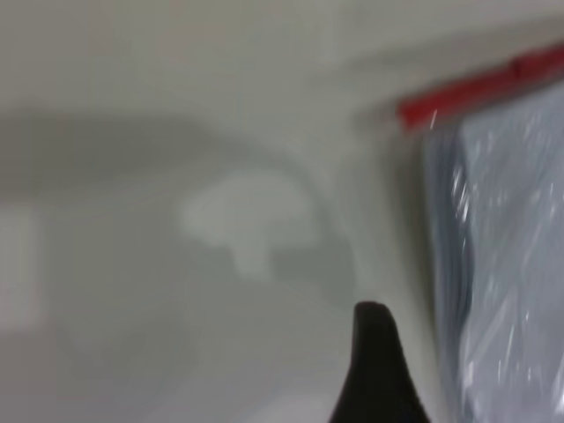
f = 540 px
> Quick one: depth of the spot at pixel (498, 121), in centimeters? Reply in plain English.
The estimated depth of the spot at pixel (498, 121) from the camera is 22.1 cm.
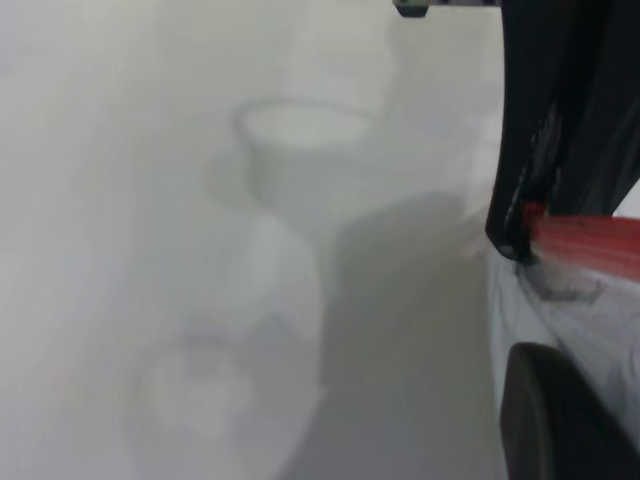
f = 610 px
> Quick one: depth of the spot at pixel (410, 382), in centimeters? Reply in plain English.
The estimated depth of the spot at pixel (410, 382) from the camera is 29.3 cm.
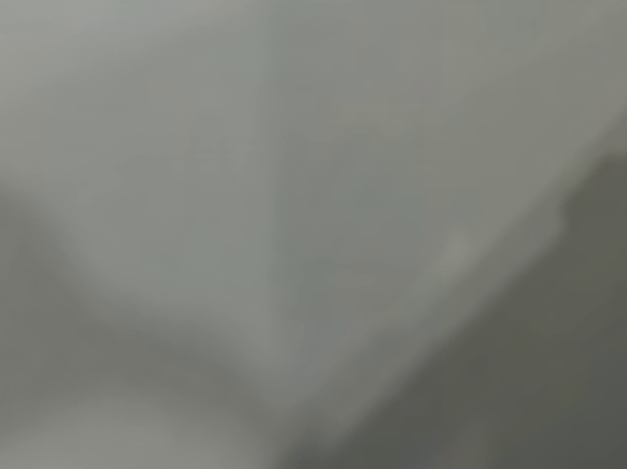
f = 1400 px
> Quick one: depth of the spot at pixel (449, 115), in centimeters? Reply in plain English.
The estimated depth of the spot at pixel (449, 115) from the camera is 15.5 cm.
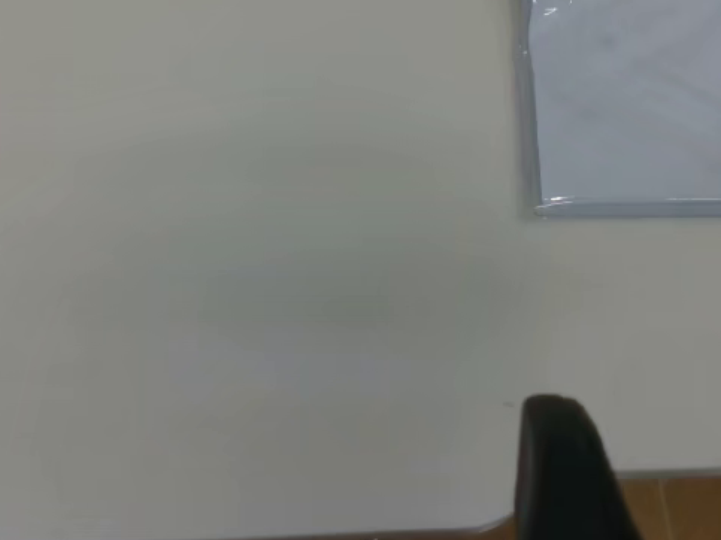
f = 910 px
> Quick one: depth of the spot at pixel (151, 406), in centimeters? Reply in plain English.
The estimated depth of the spot at pixel (151, 406) from the camera is 47.5 cm.
